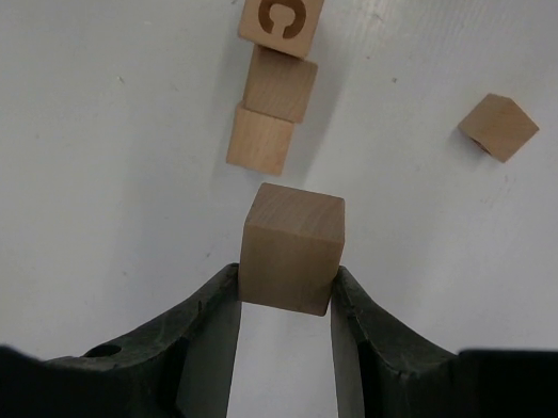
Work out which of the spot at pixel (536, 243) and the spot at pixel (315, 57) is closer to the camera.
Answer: spot at pixel (315, 57)
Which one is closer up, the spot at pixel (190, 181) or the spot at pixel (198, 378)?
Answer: spot at pixel (198, 378)
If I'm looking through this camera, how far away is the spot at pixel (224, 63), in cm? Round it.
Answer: 28
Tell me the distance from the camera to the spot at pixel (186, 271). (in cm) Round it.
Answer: 33
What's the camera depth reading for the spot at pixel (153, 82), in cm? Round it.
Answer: 28
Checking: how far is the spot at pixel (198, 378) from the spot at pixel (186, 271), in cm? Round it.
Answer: 25
